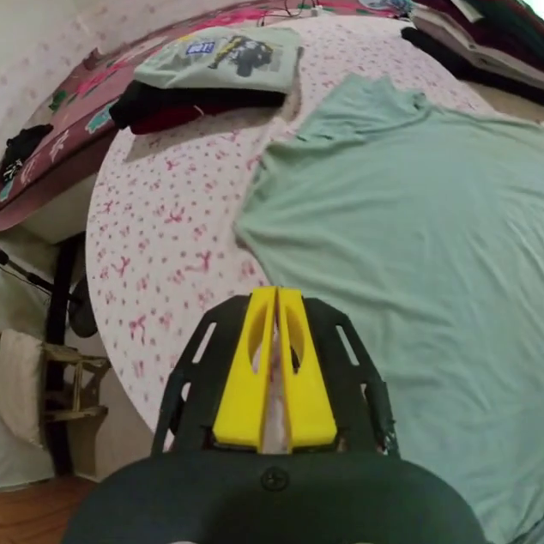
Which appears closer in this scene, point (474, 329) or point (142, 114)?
point (474, 329)

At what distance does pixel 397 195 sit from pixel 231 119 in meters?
0.300

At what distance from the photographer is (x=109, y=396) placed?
3.647 feet

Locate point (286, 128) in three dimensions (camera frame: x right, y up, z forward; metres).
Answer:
(0.020, 0.220, 0.333)

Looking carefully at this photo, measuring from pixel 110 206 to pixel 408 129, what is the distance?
486 mm

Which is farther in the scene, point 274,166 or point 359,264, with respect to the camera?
point 274,166

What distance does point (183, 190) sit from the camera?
12.67 inches

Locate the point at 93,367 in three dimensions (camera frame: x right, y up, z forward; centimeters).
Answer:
(-112.9, -57.6, 119.5)

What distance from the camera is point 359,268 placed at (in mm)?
232

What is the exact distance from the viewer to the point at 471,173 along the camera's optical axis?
249mm

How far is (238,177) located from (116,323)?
9.71 inches

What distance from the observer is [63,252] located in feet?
4.706

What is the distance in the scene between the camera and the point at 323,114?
32.7cm

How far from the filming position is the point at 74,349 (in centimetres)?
125.3

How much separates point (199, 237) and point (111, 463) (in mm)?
1631

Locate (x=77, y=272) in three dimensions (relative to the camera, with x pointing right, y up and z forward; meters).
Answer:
(-1.501, 0.026, 1.512)

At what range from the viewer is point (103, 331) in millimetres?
264

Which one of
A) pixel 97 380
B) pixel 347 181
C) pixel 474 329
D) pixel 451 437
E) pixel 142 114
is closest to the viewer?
pixel 451 437

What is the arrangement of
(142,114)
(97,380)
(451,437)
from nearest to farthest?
(451,437)
(142,114)
(97,380)

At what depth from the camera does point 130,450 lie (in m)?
0.978

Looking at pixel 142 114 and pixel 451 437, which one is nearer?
pixel 451 437

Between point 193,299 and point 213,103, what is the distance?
0.320 metres

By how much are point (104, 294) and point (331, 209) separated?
314 mm
